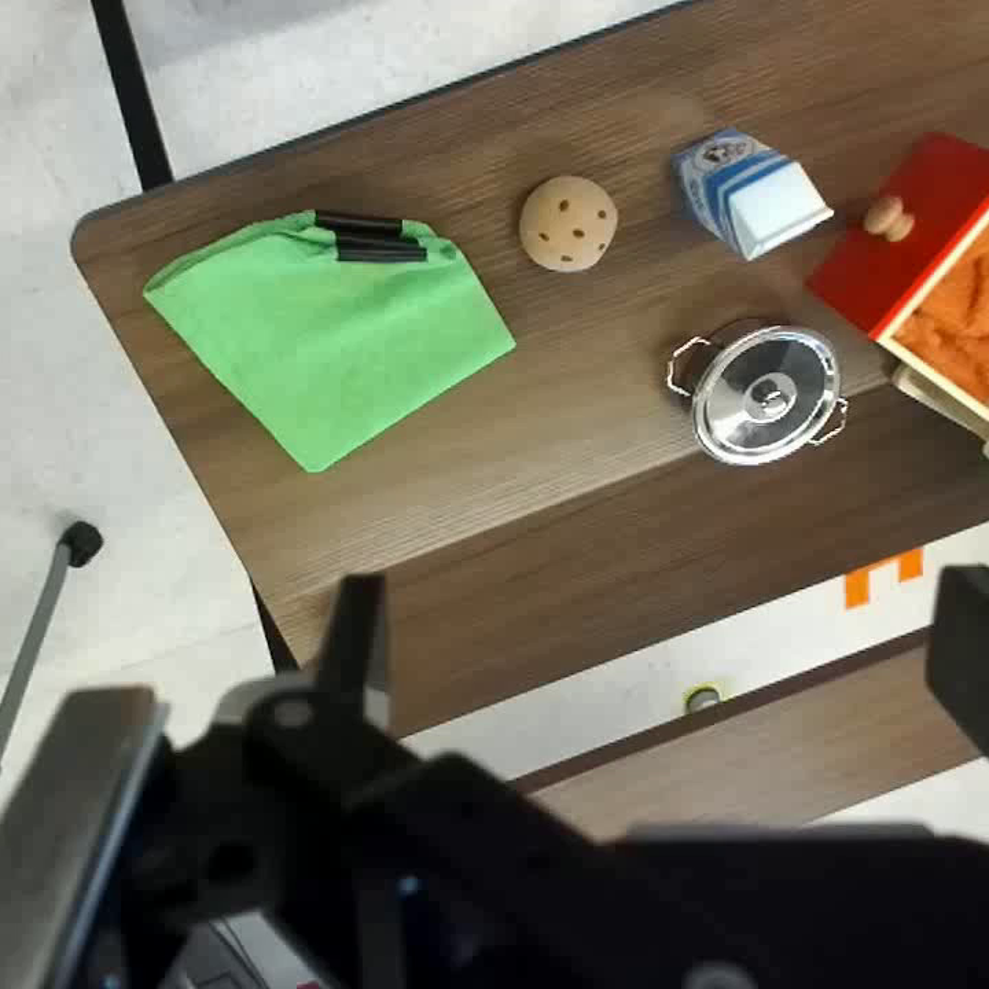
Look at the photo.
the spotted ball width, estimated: 5.1 cm
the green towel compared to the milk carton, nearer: the milk carton
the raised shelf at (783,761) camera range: 83.3 cm
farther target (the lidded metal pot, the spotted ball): the lidded metal pot
